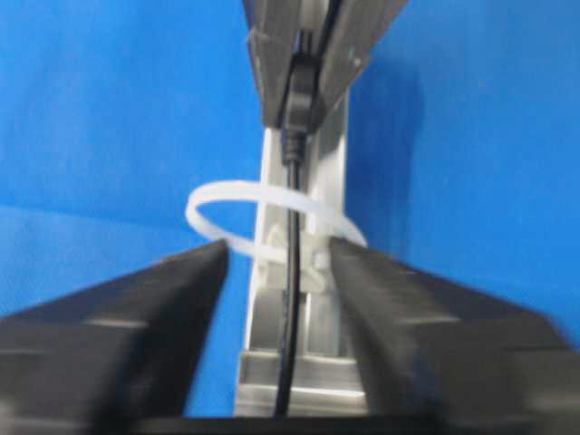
**Question:** Pixel (489, 402) or pixel (401, 221), which one's closer?
[A] pixel (401, 221)
[B] pixel (489, 402)
**Answer:** B

**Question:** At what distance from the camera does pixel (430, 43) appear?
[A] 265 mm
[B] 133 mm
[C] 67 mm
**Answer:** A

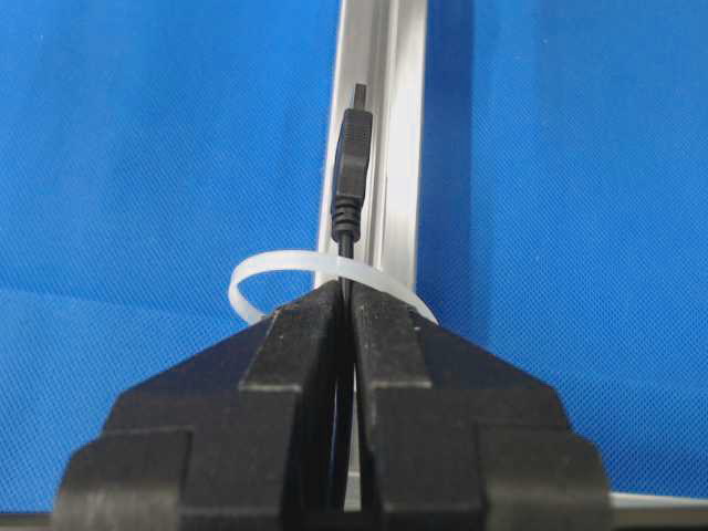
**Question:** Pixel (64, 350) or pixel (319, 108), which one's closer?
[A] pixel (319, 108)
[B] pixel (64, 350)
**Answer:** B

**Question:** At what distance from the camera does pixel (670, 123) appear?
[A] 94 mm
[B] 55 mm
[C] 160 mm
[D] 272 mm
**Answer:** D

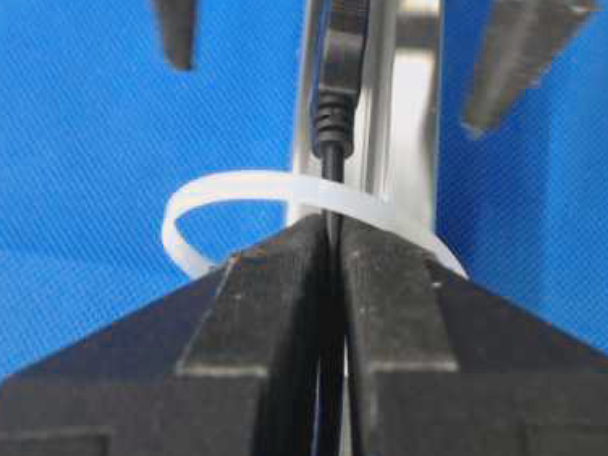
**Question:** Pixel (151, 419) or pixel (39, 248), which one's closer?
[A] pixel (39, 248)
[B] pixel (151, 419)
**Answer:** B

**Question:** At what distance from the camera does pixel (453, 81) appear?
[A] 251 mm
[B] 473 mm
[C] 892 mm
[D] 1682 mm
**Answer:** A

